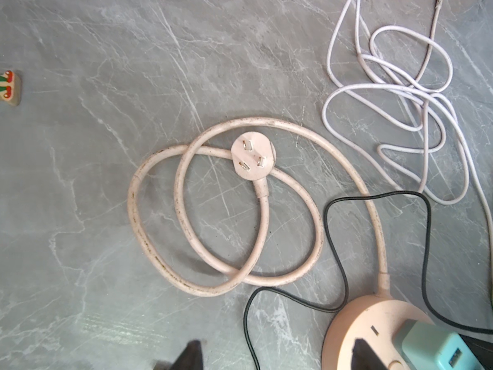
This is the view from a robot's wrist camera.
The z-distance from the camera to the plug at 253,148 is 8.7 in.
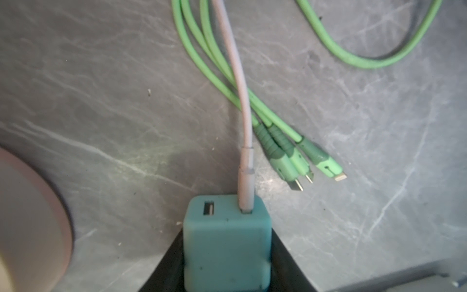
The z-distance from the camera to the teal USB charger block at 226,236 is 2.8 in.
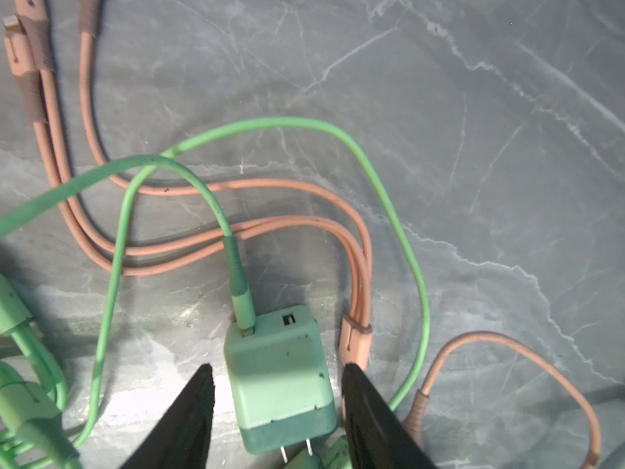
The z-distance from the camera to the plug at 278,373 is 3.7 in.
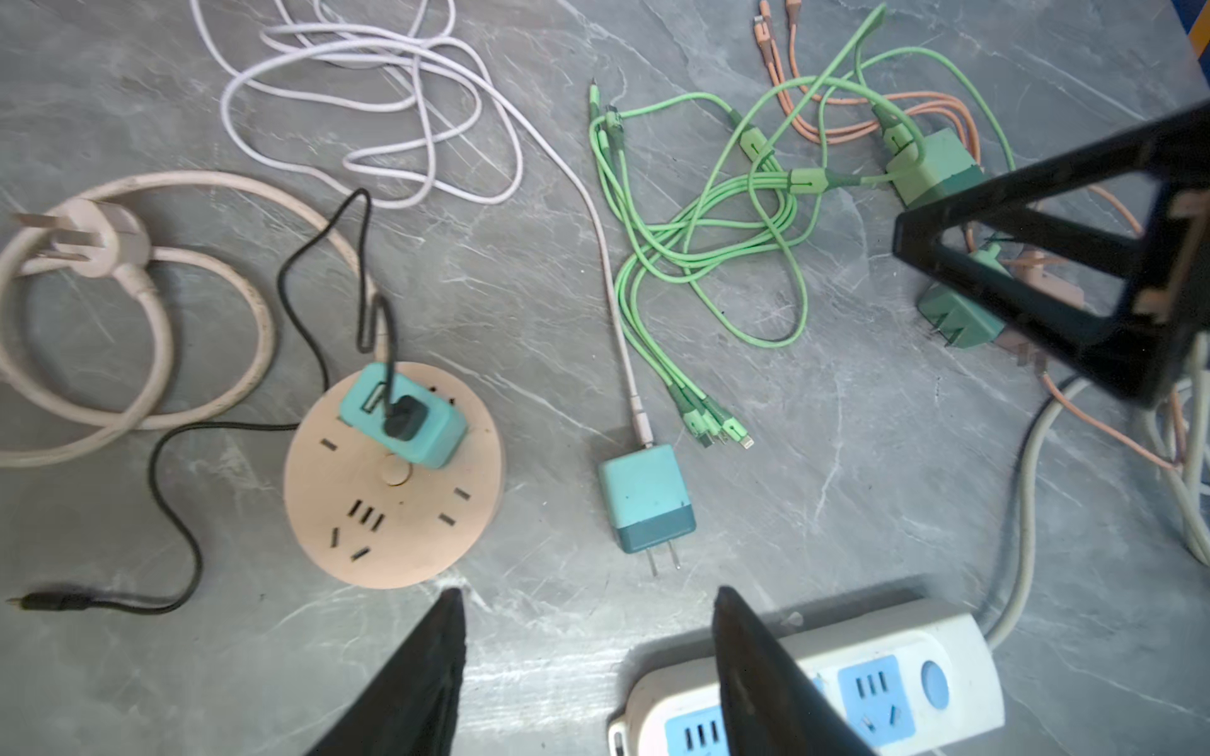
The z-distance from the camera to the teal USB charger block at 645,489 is 8.6 in.
